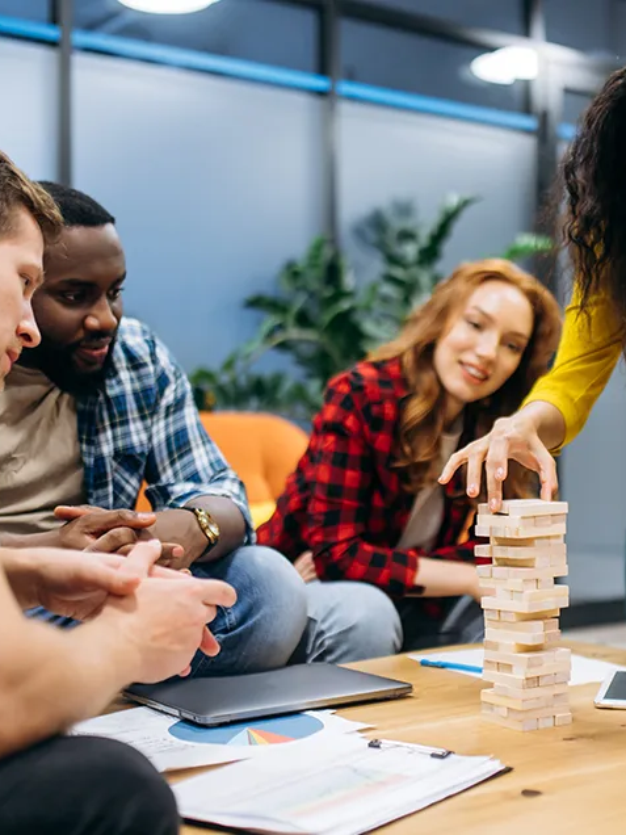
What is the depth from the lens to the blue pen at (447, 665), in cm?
176.5
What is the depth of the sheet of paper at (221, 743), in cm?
130.4
